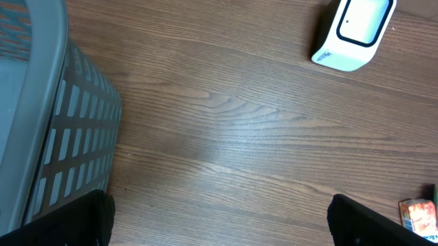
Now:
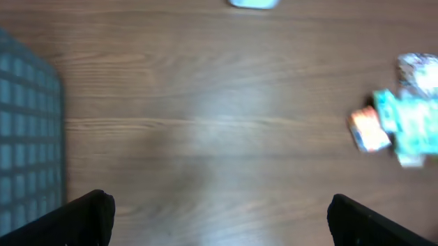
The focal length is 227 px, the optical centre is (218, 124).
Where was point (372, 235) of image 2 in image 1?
on the gripper
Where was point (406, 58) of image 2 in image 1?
out of view
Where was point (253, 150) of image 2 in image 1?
[297, 215]
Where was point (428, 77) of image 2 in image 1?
out of view
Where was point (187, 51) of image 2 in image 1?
[253, 98]
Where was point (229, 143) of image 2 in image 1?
[274, 203]
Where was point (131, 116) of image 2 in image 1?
[182, 154]
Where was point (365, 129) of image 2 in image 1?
[418, 221]
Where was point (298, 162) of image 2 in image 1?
hidden
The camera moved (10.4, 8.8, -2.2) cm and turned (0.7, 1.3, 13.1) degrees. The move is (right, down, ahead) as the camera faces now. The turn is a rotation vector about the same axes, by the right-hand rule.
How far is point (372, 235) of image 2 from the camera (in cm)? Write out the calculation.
In image 1: it moves with the camera, so can't triangulate
Depth ~ 6.9 cm
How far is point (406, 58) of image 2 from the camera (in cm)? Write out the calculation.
In image 1: out of view, so can't triangulate
Depth ~ 48.6 cm
